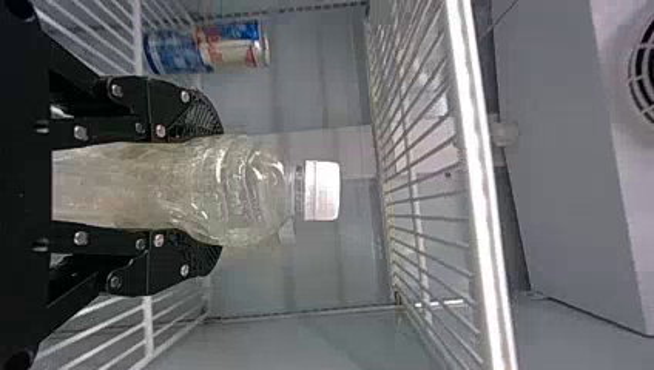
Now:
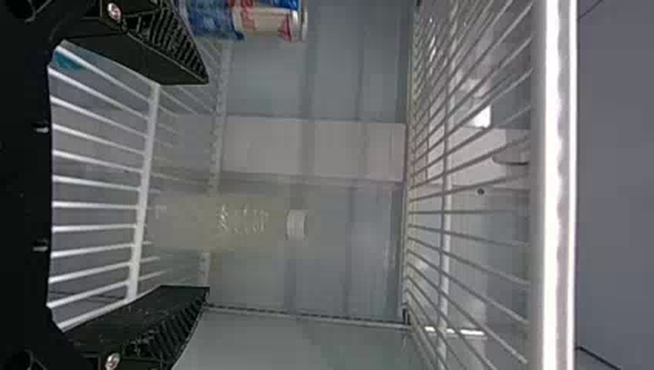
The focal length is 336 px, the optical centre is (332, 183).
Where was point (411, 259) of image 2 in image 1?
[394, 246]
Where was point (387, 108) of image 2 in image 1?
[353, 113]
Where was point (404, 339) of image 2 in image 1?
[399, 317]
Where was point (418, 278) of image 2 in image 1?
[403, 261]
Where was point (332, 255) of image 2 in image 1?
[323, 254]
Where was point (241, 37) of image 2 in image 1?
[210, 70]
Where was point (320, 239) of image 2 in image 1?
[309, 242]
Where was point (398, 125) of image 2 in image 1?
[365, 127]
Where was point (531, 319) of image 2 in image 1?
[475, 271]
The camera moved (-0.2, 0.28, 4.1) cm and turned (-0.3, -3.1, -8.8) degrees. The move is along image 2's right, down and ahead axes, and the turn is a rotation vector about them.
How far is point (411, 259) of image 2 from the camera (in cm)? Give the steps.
In image 1: (394, 246)
Lens distortion: small
Corrected for the turn = (394, 246) rotated by (0.3, 3.1, 8.8) degrees = (402, 255)
Parallax in x = 402 - 411 = -9 px, too small to triangulate
Depth by eye ≈ 44.5 cm
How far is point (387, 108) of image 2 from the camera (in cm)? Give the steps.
In image 1: (353, 113)
Lens distortion: small
Corrected for the turn = (353, 113) rotated by (0.3, 3.1, 8.8) degrees = (382, 116)
Parallax in y = 116 - 108 = 8 px, too small to triangulate
Depth by eye ≈ 49.9 cm
